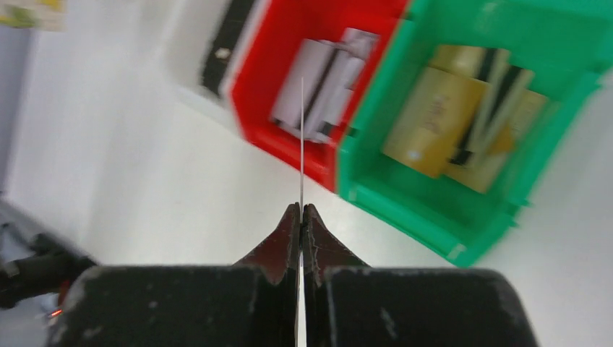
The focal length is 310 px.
Q: From the camera's view, to reach the green plastic bin @ (554, 32), which way must the gold-toned credit card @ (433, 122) travel horizontally?
A: right
Q: The green plastic bin @ (554, 32): which way does the red plastic bin @ (298, 19) have to move to get there, right or left?
A: right
Q: Does the gold-toned credit card come in wider than 0.04 m?
A: Yes
Q: In the image, should the red plastic bin @ (298, 19) move up or down to reach the gold-toned credit card?
A: down
Q: Within the camera frame, is the gold-toned credit card situated up or down from the green plastic bin @ (554, 32)?
A: down
